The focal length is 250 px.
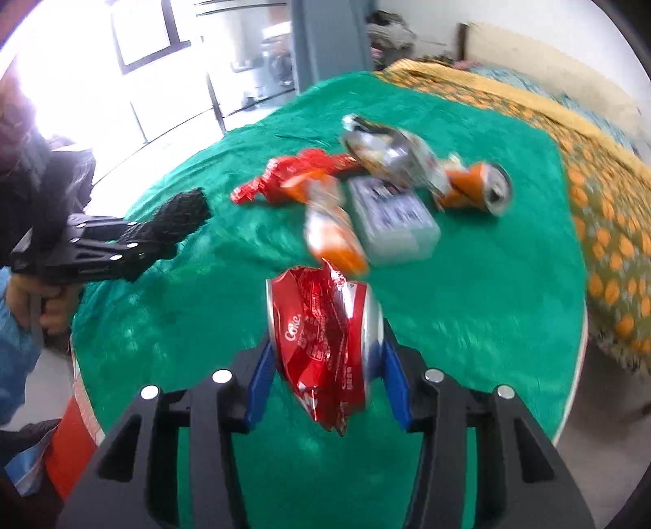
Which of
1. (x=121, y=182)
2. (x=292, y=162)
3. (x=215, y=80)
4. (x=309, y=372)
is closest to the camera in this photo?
(x=309, y=372)

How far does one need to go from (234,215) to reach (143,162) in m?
2.839

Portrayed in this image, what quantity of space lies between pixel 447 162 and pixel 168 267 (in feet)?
1.116

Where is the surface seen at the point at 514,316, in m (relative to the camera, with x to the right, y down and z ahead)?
(0.148, 0.038, 0.153)

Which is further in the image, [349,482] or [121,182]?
[121,182]

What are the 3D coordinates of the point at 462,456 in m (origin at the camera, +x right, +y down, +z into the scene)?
(0.033, 0.045, 0.041)

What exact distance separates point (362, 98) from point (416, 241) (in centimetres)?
53.1

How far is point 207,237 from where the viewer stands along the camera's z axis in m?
0.249

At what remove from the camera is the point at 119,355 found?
16.4 centimetres

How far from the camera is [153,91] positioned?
1.827 meters

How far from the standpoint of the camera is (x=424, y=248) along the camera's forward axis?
193mm

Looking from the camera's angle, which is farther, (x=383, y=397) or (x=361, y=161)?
(x=361, y=161)

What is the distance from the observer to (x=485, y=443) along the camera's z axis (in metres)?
0.050

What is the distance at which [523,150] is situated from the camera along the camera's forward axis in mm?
322

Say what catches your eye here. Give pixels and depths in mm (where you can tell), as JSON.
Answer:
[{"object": "orange wrapper", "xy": [333, 228], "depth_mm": 180}, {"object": "small clear box", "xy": [394, 220]}, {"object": "orange can", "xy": [480, 183], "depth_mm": 194}, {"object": "silver snack bag", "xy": [390, 155], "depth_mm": 190}, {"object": "crushed red Coke can", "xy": [325, 338], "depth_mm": 95}]

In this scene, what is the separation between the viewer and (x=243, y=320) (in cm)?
18.0

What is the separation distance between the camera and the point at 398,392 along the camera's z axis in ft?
0.245

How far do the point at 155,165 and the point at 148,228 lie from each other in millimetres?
2520
